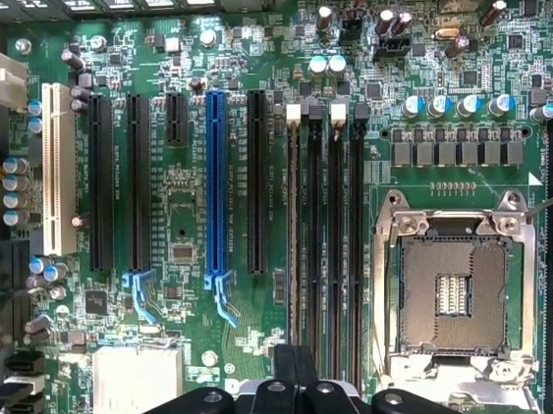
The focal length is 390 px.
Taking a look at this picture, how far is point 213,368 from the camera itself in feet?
0.65

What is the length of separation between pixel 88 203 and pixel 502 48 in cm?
22.2

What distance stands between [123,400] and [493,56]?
25.4 centimetres

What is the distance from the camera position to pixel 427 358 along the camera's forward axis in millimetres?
191

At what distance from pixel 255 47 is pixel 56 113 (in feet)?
0.34

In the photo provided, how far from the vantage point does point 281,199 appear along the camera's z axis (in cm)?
19.7

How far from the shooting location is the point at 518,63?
0.19 metres

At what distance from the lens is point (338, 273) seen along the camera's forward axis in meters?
0.19

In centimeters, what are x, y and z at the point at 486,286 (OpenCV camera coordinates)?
(10.3, 3.9, 19.1)

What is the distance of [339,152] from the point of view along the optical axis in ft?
0.63

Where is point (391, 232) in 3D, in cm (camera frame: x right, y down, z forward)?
(5.6, 1.2, 19.1)

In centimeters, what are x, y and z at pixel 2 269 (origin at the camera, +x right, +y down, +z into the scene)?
(-13.5, 3.1, 18.3)

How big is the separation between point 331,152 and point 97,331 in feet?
0.51

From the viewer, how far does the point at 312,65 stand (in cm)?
18.7

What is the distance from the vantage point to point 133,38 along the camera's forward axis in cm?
20.0

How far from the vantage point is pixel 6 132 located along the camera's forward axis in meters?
0.20

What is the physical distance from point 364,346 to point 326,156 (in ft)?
0.32

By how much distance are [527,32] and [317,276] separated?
0.511 ft
